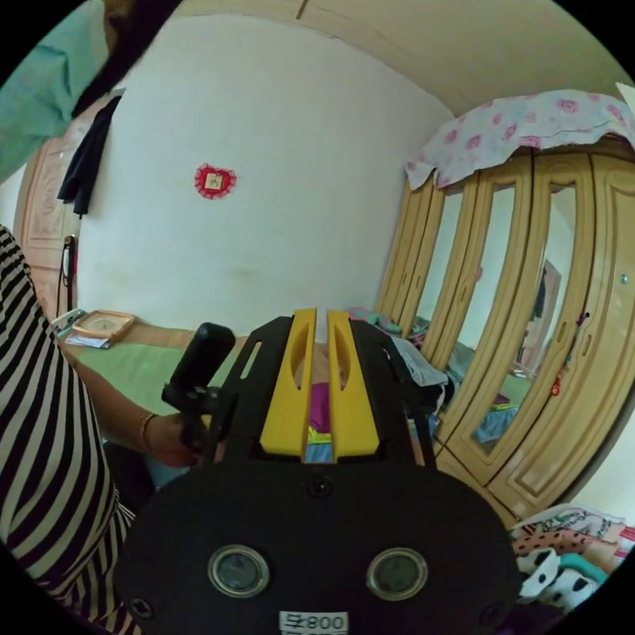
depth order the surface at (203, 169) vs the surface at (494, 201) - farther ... the surface at (203, 169)
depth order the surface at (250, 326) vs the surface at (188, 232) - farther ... the surface at (250, 326)
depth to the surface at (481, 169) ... 4.1 feet
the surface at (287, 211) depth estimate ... 5.9 feet
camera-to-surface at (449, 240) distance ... 5.3 feet
